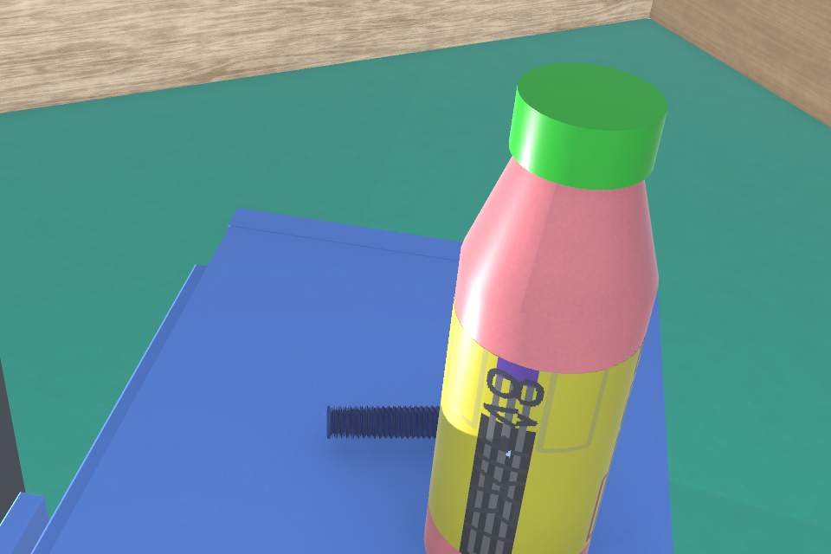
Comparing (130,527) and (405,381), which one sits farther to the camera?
(405,381)

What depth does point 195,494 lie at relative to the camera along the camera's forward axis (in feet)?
0.97

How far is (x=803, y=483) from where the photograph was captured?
2154mm

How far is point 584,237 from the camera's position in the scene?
213mm

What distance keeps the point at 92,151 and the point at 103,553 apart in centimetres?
285.7

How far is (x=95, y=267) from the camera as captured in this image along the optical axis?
254.5cm

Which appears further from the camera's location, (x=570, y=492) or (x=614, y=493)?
(x=614, y=493)

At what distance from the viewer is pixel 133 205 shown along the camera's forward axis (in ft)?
9.11

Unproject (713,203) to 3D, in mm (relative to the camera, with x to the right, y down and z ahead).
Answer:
(846, -207, 3031)

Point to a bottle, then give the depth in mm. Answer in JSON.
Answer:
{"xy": [548, 318], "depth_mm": 219}

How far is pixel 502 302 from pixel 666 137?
10.641 feet

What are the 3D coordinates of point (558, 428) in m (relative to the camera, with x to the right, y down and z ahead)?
(0.032, 0.033, 0.236)

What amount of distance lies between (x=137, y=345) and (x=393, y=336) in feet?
6.76

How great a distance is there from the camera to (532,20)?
152.79 inches

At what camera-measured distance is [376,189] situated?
2.94 m

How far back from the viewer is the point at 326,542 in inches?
11.24

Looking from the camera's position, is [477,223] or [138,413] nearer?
[477,223]

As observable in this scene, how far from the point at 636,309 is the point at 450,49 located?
361.8cm
